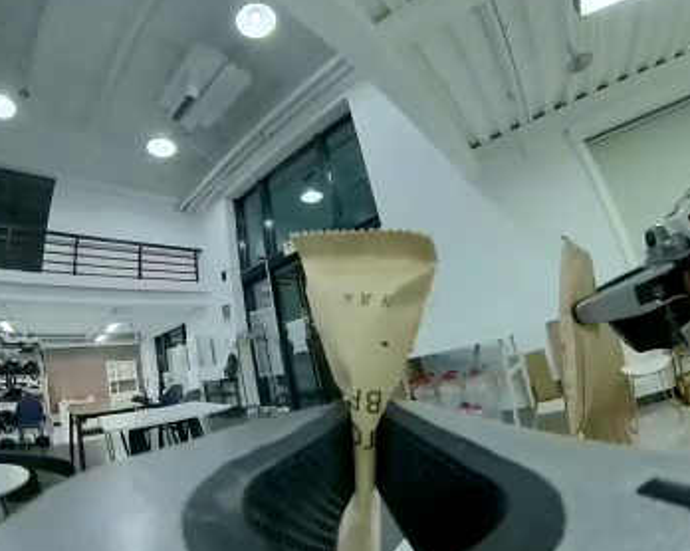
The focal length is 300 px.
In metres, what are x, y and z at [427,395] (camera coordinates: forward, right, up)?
(2.678, 0.766, -1.141)

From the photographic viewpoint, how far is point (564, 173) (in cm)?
241.8

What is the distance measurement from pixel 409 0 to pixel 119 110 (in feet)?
19.91

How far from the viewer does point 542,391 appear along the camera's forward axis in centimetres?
249.9

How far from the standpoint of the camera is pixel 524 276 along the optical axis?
2.67m

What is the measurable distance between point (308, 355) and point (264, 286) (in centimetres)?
166.6

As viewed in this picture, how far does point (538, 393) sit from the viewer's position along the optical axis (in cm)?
251.8

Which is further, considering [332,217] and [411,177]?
[332,217]

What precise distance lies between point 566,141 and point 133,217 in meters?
7.47

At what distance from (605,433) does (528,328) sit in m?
1.19

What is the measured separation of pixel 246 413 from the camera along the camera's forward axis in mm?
5402

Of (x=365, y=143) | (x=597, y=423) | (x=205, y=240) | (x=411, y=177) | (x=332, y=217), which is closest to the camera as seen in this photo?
(x=597, y=423)

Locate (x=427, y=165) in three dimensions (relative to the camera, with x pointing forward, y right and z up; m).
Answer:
(3.310, 0.970, 1.299)

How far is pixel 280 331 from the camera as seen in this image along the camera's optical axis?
5192 mm

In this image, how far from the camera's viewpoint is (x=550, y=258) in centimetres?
252.0

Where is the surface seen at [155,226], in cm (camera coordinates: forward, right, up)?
(597.9, -419.7, 102.8)

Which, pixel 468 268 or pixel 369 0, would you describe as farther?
pixel 468 268

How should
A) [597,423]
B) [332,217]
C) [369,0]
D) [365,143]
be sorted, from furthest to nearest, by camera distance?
[332,217]
[365,143]
[597,423]
[369,0]

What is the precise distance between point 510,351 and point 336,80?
444.7cm

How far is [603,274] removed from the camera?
221.8cm

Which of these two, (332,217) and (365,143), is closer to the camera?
(365,143)

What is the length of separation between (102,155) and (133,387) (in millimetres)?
6862

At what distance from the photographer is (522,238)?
2.68 metres
